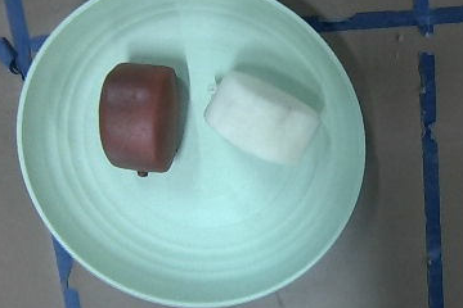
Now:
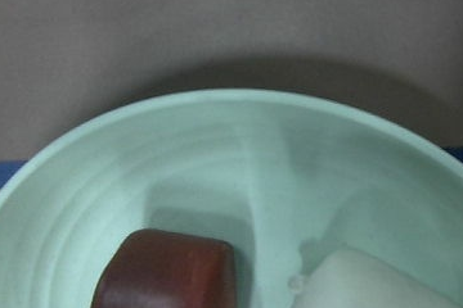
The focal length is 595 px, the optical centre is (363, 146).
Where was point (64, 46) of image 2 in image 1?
out of view
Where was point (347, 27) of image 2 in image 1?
out of view
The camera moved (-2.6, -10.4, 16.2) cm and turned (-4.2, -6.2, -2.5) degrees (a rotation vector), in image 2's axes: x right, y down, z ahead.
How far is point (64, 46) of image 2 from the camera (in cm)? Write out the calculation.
In image 1: out of view, so can't triangulate
Depth by eye ≈ 18.4 cm
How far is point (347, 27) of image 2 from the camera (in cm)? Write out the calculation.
In image 1: out of view, so can't triangulate
Depth by eye ≈ 17.7 cm
